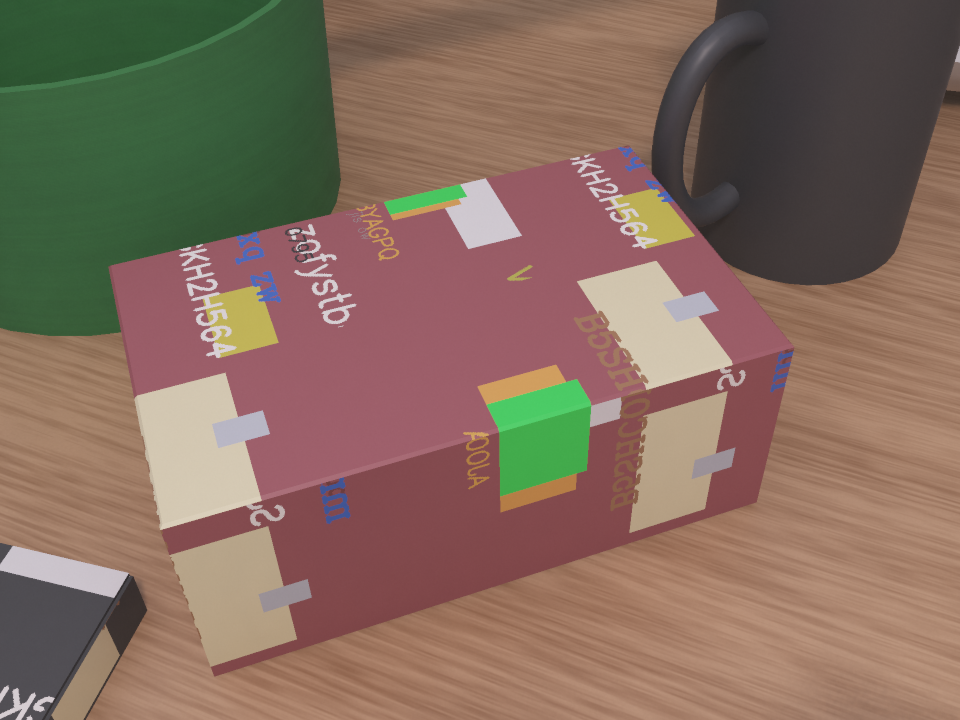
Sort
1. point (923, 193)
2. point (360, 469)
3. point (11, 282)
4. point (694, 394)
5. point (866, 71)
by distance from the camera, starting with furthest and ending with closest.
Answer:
point (923, 193)
point (11, 282)
point (866, 71)
point (694, 394)
point (360, 469)

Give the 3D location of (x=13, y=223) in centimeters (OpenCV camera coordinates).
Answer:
(-14.3, -4.2, 34.4)

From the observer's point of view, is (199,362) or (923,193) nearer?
(199,362)

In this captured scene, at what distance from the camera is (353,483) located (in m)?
0.254

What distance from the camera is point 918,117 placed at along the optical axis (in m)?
0.349

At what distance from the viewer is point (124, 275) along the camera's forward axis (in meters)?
0.302

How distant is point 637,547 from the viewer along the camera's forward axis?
0.312m

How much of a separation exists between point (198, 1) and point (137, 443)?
0.212 metres

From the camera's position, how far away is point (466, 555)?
288mm

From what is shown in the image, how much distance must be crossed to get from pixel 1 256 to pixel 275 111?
0.098 meters

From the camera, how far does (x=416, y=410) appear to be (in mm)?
264

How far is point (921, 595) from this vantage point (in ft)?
0.981

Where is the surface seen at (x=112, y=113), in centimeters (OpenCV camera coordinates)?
(-10.6, -7.1, 32.2)

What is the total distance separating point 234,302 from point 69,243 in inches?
3.48

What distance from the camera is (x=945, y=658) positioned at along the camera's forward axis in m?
0.286

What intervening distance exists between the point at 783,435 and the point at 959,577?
6.4 centimetres

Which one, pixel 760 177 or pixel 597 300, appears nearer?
pixel 597 300
